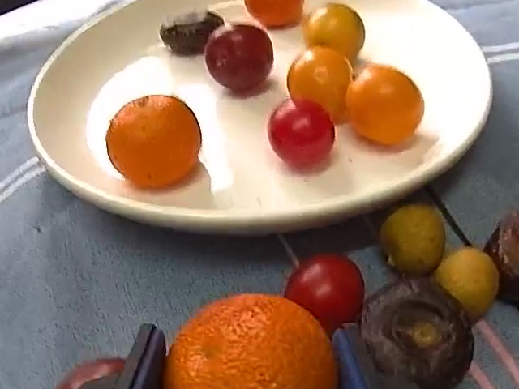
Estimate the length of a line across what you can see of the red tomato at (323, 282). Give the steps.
Physical size ~ 2.8 cm
Endpoints: (300, 263), (360, 314)
Apparent size = sqrt((360 - 300)**2 + (314 - 263)**2) = 79 px
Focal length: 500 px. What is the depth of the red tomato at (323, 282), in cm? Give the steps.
Depth = focal length * physical size / apparent size = 500 * 2.8 / 79 = 17.7 cm
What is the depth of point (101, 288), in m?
0.21
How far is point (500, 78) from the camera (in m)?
0.28
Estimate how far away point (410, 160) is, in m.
0.23
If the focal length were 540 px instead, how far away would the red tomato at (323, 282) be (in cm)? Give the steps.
Depth = focal length * physical size / apparent size = 540 * 2.8 / 79 = 19.1 cm
